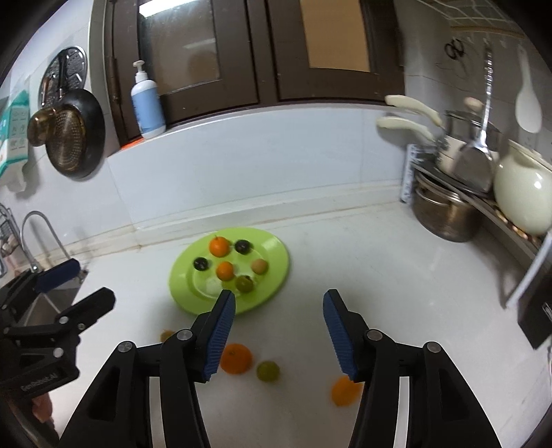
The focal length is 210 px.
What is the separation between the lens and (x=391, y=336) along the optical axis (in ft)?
0.766

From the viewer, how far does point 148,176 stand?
0.388m

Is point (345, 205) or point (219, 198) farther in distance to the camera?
point (345, 205)

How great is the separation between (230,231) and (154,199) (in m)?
0.201

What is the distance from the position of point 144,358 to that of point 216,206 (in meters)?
0.425

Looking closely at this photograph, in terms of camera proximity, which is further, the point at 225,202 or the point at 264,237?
the point at 225,202

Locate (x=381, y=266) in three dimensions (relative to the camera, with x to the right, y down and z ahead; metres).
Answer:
(0.177, 0.053, 0.338)

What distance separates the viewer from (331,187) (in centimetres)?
47.6

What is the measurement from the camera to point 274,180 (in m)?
0.447

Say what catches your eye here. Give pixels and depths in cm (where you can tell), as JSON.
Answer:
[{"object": "lime green plate", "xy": [273, 276], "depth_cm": 33.0}, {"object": "tan fruit", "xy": [167, 335]}, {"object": "green fruit", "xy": [267, 370], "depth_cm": 20.2}]

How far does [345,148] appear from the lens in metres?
0.422

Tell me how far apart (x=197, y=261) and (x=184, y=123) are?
11.63 inches

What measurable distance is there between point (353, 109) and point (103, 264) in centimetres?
71.8

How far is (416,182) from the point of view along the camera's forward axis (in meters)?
0.409

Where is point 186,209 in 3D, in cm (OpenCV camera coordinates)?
(-21.2, -6.2, 45.2)

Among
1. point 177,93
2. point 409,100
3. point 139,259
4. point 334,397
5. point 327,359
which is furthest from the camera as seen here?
point 139,259

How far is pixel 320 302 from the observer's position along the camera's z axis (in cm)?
29.8

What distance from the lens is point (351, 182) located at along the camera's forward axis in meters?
0.475
